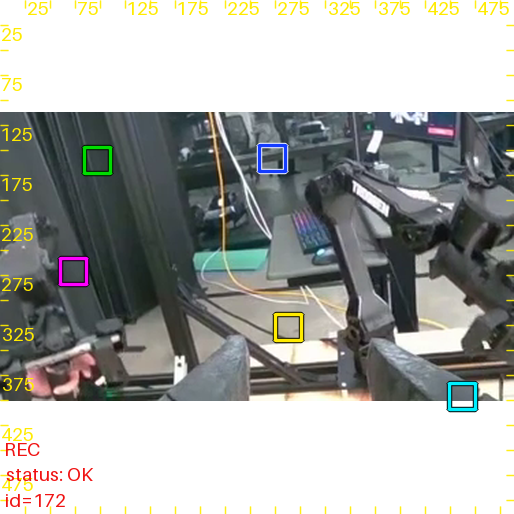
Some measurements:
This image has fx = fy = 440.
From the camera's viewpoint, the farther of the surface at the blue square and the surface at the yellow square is the surface at the blue square.
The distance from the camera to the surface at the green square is 2.88 m.
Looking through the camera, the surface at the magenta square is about 2.71 m away.
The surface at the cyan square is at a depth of 0.07 m.
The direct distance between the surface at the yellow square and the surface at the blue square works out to 1.62 m.
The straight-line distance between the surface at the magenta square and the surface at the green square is 0.73 m.
